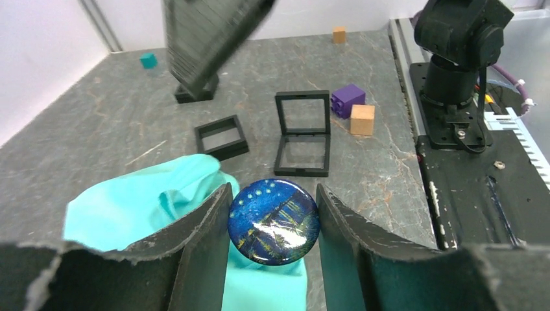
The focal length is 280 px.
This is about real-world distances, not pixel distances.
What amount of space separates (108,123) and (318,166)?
0.400 metres

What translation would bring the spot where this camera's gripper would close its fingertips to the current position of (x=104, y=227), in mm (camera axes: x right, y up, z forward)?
(-162, -48, 111)

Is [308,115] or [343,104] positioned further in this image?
[308,115]

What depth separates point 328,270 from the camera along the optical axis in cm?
11.1

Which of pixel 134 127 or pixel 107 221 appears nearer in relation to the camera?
pixel 107 221

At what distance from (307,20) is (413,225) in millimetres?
525

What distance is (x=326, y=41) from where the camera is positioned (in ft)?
1.975

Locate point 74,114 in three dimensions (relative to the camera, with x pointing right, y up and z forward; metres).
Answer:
(-0.408, 0.084, 0.552)

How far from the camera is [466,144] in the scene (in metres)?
0.340

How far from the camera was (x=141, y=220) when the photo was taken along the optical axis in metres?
0.260

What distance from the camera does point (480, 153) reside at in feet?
1.095

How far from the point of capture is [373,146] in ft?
1.224

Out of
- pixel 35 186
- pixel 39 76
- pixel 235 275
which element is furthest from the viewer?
pixel 39 76

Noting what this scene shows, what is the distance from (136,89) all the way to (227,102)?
0.740 ft

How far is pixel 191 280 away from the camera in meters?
0.072

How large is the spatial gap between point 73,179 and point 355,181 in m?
0.408

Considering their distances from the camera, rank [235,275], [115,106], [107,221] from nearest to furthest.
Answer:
[235,275] → [107,221] → [115,106]

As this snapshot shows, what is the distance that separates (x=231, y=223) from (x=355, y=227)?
0.199ft

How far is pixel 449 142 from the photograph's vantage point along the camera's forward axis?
0.346 m

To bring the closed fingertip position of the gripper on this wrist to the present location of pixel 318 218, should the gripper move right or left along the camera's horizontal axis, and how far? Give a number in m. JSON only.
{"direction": "right", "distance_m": 0.020}

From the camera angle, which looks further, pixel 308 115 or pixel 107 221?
pixel 308 115

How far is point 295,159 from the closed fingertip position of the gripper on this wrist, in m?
0.231

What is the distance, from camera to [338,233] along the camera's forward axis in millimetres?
93

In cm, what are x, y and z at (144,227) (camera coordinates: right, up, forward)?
(-12.3, -6.5, 25.5)

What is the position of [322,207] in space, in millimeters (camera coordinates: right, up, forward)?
(19, -23, 125)

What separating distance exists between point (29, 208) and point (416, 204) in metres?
0.507

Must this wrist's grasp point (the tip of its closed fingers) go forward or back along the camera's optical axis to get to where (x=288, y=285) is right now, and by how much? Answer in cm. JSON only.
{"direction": "forward", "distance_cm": 8.7}
